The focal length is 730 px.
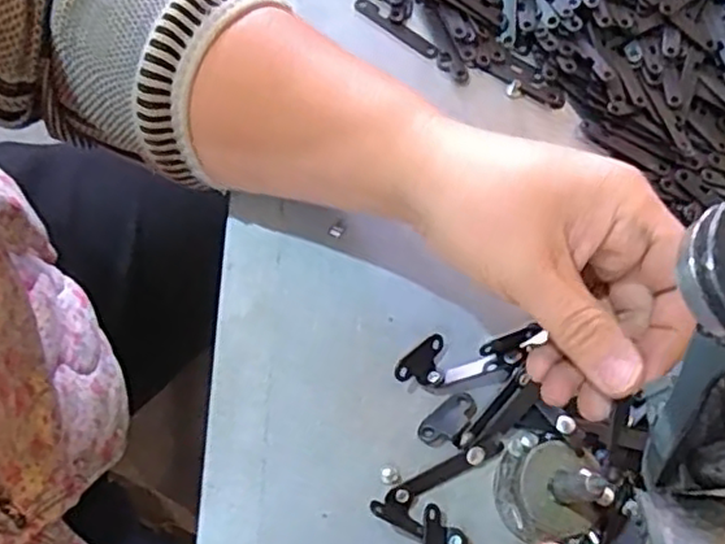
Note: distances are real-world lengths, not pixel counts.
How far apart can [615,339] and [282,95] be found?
0.157m

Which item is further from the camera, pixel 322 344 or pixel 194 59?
pixel 322 344

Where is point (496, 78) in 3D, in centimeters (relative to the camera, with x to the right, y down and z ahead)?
(7.2, -10.3, 38.7)

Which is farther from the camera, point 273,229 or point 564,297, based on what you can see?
point 273,229

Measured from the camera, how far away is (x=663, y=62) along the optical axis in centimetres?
38.2

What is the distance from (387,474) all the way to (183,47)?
19.7 centimetres

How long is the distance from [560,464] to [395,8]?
252 mm

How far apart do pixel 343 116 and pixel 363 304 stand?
9.6 centimetres

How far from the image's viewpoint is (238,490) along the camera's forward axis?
0.312 metres

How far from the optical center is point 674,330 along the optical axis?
24.5 centimetres

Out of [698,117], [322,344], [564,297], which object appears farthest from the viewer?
[698,117]

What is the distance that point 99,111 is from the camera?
1.049 ft

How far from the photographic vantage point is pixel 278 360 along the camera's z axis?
33.1 cm

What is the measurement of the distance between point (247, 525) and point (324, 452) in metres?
0.043

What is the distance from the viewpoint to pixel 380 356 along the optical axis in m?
0.333

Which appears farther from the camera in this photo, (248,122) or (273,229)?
(273,229)

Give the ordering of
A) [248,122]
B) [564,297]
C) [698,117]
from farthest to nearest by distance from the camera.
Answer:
[698,117], [248,122], [564,297]

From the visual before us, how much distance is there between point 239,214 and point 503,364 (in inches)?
5.63

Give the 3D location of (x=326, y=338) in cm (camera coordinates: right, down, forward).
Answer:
(-1.6, 3.1, 33.6)

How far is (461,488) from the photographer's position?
314 mm

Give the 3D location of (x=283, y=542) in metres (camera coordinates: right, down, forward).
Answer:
(-0.033, 0.114, 0.306)

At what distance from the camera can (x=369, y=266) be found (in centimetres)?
34.7

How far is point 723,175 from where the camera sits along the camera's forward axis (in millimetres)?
366
